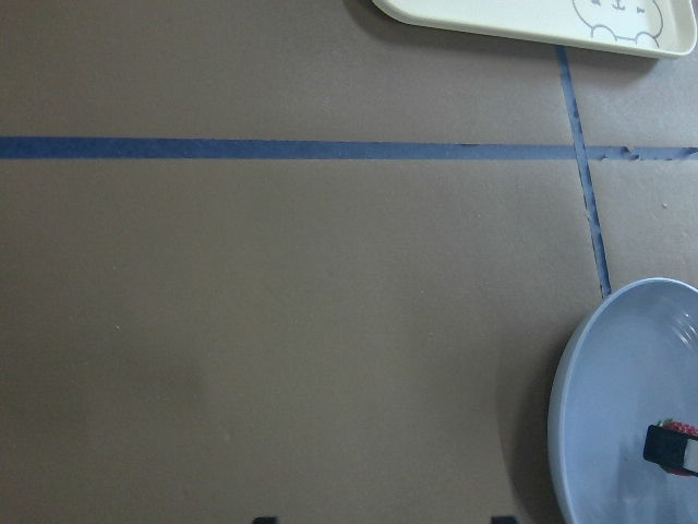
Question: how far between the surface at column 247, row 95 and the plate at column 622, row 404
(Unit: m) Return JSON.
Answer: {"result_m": 0.298}

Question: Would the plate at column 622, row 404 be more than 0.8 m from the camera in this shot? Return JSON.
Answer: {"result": false}

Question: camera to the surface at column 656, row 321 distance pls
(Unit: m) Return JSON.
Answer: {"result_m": 0.348}

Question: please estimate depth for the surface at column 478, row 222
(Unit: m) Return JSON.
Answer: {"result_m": 0.308}

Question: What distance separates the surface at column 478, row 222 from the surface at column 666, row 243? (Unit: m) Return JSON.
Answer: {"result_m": 0.173}

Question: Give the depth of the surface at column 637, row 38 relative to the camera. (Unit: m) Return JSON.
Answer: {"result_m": 0.392}

